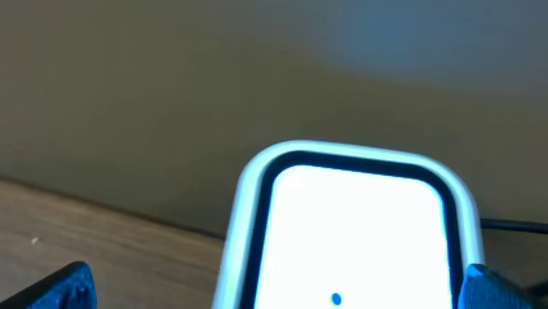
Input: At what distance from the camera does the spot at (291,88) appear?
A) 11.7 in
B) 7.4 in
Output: B
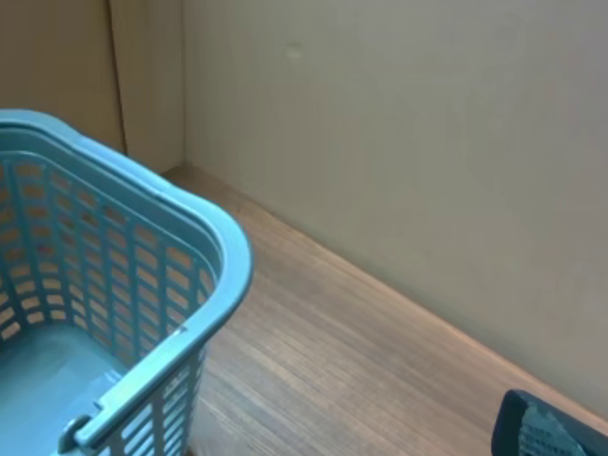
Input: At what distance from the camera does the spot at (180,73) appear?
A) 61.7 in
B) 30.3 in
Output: B
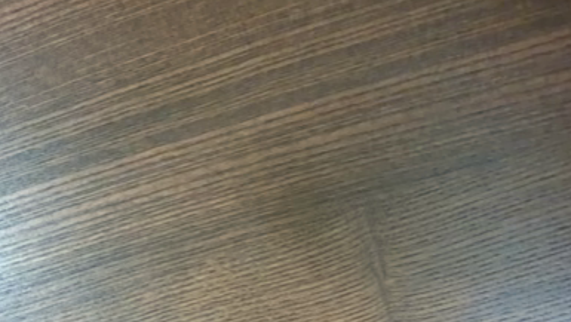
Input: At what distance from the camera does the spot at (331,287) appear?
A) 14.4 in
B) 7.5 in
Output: B
